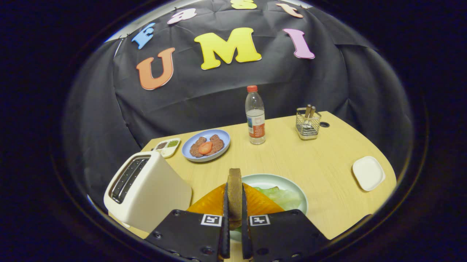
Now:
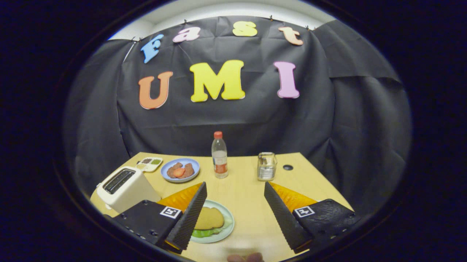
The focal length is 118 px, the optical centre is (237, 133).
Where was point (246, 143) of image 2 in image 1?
[271, 107]
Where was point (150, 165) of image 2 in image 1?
[166, 149]
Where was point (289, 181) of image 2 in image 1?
[332, 138]
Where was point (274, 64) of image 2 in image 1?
[283, 30]
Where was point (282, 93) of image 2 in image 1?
[298, 54]
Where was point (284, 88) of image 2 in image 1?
[299, 50]
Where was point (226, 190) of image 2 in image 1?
[272, 155]
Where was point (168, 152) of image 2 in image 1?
[185, 130]
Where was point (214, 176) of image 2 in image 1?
[250, 144]
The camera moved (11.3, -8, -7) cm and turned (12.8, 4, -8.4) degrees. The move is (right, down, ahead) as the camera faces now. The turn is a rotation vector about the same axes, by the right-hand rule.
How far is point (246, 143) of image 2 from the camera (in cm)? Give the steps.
Same point in image 1: (271, 107)
Lens distortion: too large to triangulate
Depth by eye ~ 80.0 cm
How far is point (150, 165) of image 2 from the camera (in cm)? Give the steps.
Same point in image 1: (166, 149)
Lens distortion: too large to triangulate
Depth by eye ~ 52.1 cm
